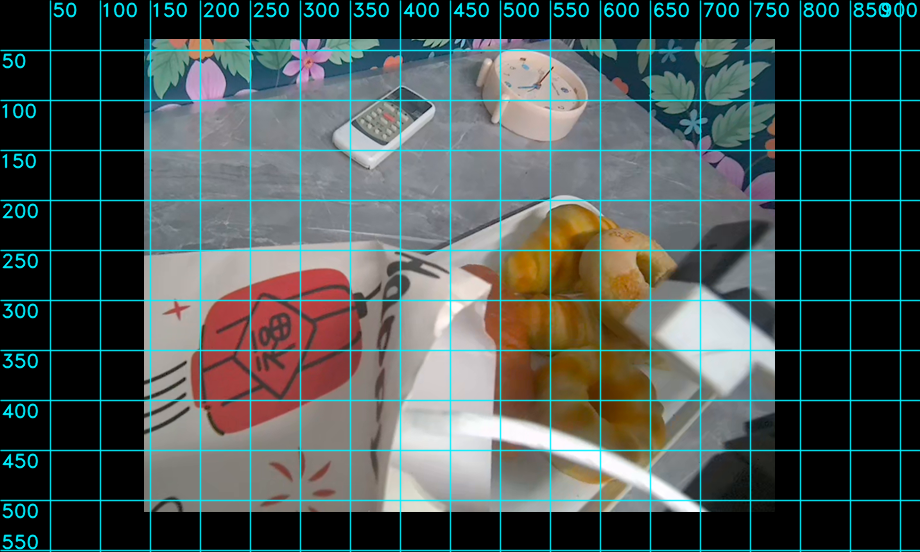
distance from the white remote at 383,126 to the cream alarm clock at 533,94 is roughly 204 mm
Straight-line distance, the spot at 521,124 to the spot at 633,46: 317 mm.
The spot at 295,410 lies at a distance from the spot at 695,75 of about 744 mm.
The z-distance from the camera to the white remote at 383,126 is 456 mm.
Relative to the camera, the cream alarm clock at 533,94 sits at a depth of 557 mm.
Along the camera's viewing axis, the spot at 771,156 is 674 mm out.
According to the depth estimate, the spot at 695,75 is 703 mm from the camera.
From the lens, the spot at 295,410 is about 152 mm away.
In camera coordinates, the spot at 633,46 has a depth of 744 mm.
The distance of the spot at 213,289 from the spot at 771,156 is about 733 mm.
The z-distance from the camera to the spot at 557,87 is 590 mm.
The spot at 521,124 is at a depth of 549 mm.
